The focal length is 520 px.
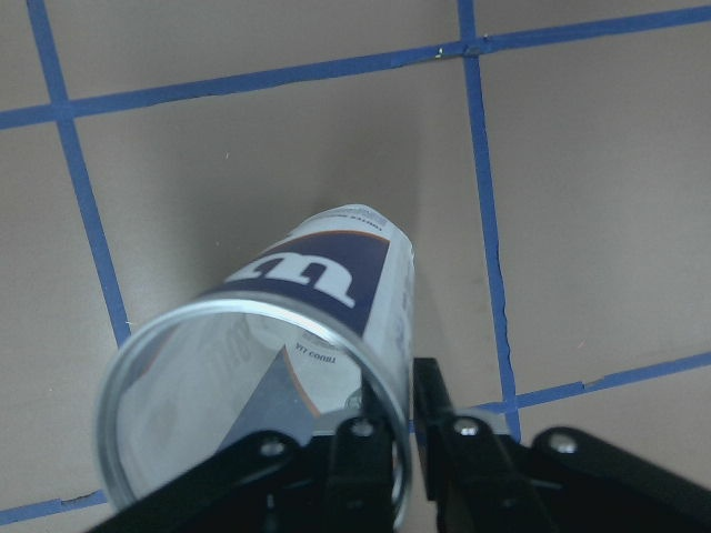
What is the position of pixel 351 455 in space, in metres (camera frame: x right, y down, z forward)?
(-0.003, 0.038, 0.103)

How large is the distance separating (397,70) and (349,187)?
2.98 inches

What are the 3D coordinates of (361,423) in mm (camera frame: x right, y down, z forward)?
(-1, 35, 115)

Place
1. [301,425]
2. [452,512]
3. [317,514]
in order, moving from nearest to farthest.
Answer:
1. [317,514]
2. [452,512]
3. [301,425]

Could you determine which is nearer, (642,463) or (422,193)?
(642,463)

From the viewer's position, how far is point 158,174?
306mm

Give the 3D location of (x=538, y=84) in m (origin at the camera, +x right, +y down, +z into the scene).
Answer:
(0.109, -0.113, 0.327)

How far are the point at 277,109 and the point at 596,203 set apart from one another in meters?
0.216

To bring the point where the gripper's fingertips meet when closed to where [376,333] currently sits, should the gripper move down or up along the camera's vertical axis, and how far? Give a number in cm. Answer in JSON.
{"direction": "up", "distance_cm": 2.0}

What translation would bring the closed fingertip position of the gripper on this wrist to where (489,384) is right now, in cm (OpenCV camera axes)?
(7.4, 4.4, 19.9)

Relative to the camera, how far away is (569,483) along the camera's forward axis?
98mm

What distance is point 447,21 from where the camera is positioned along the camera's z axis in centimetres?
31.3

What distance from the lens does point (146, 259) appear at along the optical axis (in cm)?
31.3

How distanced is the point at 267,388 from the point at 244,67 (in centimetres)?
19.5

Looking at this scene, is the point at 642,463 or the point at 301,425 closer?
the point at 642,463

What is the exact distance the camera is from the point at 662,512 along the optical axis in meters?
0.086

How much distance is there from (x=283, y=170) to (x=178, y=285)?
0.096m

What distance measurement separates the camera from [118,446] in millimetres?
148

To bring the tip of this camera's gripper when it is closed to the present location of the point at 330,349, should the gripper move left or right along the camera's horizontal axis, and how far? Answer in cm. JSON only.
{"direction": "left", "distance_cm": 2.6}

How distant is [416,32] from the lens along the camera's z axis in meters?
0.312

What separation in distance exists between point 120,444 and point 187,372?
1.34 inches

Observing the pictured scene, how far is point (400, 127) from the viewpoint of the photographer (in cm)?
32.0

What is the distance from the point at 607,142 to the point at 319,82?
7.50 inches

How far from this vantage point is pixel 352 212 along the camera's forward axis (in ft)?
0.930

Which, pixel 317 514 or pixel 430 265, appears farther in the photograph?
pixel 430 265

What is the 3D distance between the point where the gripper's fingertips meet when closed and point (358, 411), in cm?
3.2

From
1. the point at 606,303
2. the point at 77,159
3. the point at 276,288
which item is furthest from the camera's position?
the point at 606,303
